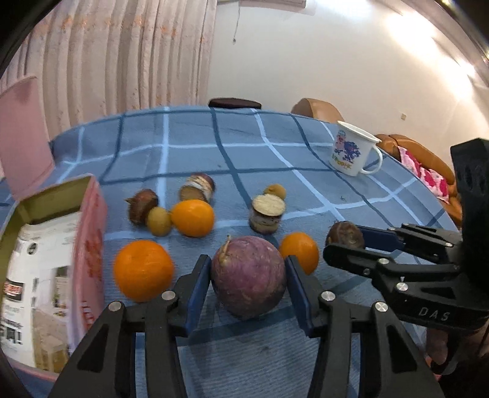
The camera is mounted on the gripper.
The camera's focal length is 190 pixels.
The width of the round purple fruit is 4 cm.
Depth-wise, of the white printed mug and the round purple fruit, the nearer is the round purple fruit.
